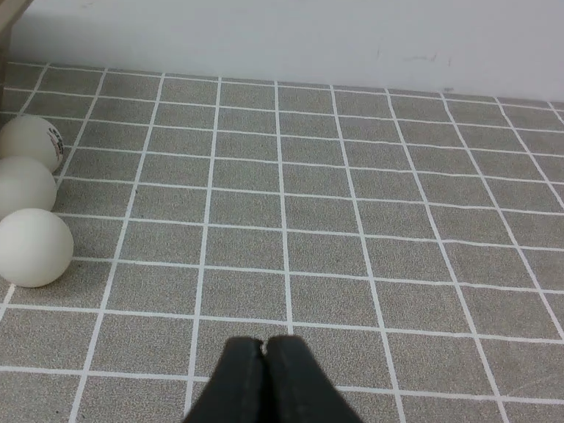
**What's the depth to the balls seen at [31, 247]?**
12.6in

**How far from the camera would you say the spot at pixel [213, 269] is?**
14.6in

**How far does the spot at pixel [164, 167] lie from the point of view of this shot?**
17.7in

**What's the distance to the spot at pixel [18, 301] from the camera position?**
13.1in

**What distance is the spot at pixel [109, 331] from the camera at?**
12.7in

